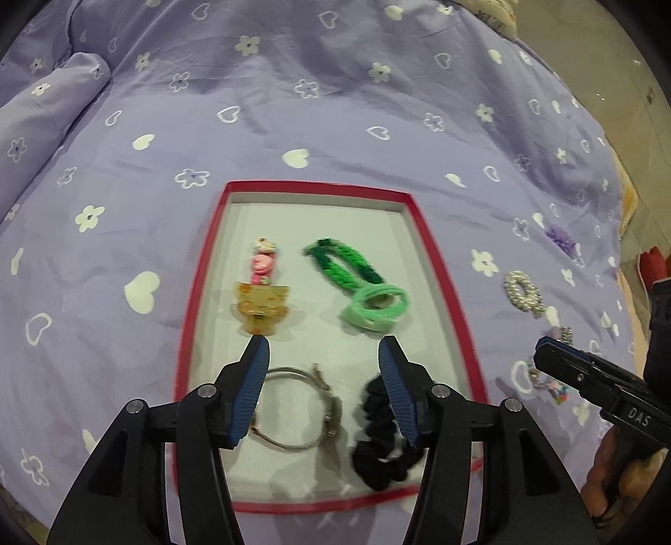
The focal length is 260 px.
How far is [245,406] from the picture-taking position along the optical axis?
3.09 inches

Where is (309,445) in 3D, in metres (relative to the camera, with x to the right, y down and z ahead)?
(-0.009, 0.112, 0.145)

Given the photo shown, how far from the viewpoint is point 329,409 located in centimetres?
15.9

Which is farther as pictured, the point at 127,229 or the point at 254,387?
the point at 127,229

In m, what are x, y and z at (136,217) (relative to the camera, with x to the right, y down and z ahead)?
(-0.205, -0.064, 0.225)

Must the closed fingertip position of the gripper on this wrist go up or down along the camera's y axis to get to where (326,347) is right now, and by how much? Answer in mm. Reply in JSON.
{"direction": "down", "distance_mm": 20}

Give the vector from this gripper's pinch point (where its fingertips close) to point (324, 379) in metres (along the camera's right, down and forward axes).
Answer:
(0.001, 0.040, 0.048)

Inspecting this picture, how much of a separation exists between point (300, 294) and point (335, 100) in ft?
1.175

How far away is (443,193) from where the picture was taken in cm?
33.2

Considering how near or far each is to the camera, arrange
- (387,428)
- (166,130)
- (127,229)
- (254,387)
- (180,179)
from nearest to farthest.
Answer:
(254,387) → (387,428) → (127,229) → (180,179) → (166,130)

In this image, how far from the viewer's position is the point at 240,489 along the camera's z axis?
118 millimetres

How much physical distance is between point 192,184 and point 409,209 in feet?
0.849

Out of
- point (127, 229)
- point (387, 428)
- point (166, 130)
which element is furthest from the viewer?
point (166, 130)

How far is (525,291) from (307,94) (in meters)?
0.453

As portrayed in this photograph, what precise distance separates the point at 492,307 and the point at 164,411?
11.84 inches

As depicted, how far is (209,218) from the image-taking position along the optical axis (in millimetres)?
246

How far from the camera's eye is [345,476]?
135 mm

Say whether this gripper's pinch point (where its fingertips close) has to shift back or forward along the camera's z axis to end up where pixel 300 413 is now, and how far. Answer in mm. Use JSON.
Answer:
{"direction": "forward", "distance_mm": 30}

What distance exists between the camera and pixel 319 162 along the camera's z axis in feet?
1.102

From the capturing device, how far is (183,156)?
0.938 ft

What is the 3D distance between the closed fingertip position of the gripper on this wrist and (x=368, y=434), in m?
0.070

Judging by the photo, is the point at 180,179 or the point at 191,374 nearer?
the point at 191,374

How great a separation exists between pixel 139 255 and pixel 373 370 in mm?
237

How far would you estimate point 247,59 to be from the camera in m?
0.316

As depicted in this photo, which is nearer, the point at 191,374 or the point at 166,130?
the point at 191,374

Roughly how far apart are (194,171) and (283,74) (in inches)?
9.60

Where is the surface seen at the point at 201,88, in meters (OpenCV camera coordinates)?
(-0.214, -0.329, 0.328)
